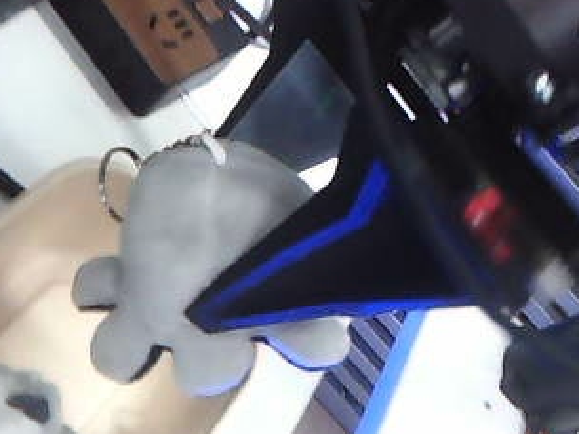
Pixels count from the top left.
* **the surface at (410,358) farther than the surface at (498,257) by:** 30 centimetres.
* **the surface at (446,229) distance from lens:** 20 centimetres.
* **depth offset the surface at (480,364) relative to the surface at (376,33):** 31 centimetres.
